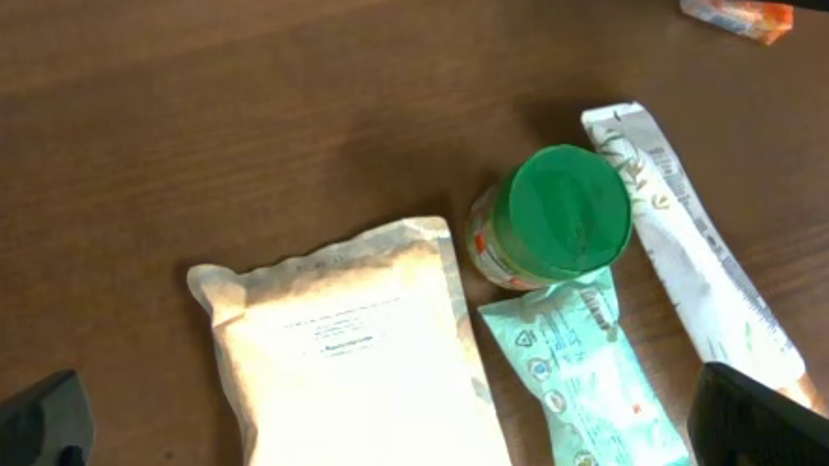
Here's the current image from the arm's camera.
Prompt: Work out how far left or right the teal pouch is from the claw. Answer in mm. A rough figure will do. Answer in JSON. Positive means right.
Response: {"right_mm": 121}

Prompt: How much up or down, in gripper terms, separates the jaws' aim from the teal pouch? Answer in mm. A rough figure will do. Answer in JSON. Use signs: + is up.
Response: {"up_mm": -195}

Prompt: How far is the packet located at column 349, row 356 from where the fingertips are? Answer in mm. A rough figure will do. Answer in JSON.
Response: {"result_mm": 238}

